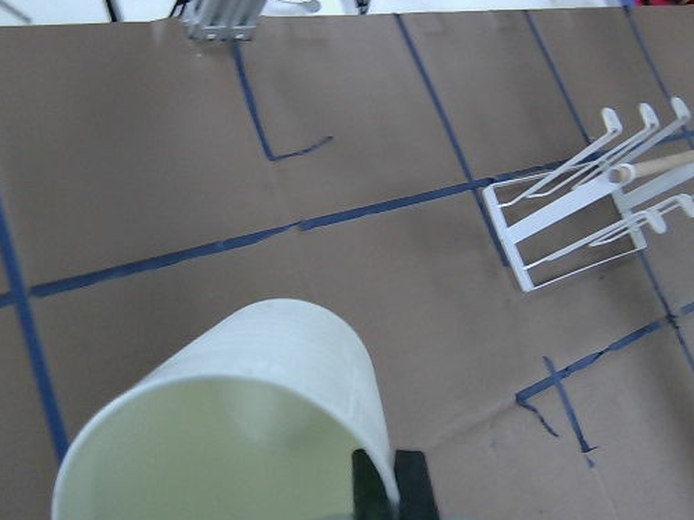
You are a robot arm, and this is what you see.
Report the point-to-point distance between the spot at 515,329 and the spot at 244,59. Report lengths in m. 0.419 meters
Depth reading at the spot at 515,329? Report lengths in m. 0.719 meters
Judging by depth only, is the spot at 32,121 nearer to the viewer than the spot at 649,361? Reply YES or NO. YES
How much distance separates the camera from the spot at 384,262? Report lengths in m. 0.667 meters
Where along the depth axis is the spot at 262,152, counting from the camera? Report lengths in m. 0.641 meters
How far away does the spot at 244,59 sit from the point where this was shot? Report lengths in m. 0.670 meters
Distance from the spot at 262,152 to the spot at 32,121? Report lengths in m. 0.208 meters
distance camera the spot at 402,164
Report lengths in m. 0.725 meters
